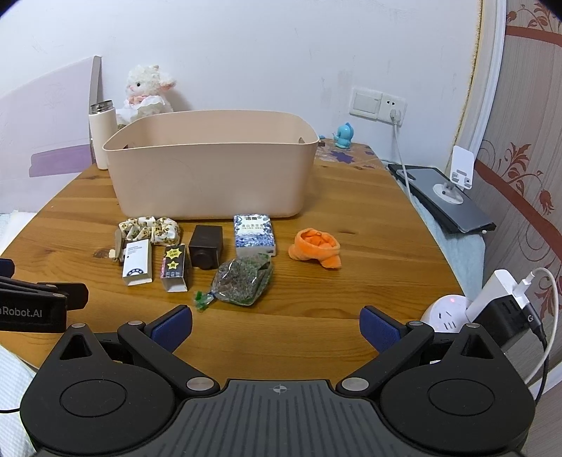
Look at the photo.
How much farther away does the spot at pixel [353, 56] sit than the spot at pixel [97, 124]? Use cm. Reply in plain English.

by 16 cm

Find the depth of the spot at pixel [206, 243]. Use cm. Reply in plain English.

28 cm, roughly.

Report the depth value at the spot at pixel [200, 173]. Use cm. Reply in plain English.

30 cm from the camera.

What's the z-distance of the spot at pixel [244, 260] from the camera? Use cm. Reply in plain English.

Somewhere near 27 cm.

